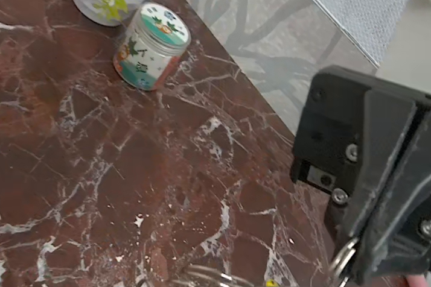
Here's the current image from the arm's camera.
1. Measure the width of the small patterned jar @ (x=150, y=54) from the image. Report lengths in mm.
82
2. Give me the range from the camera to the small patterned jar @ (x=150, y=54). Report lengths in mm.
552
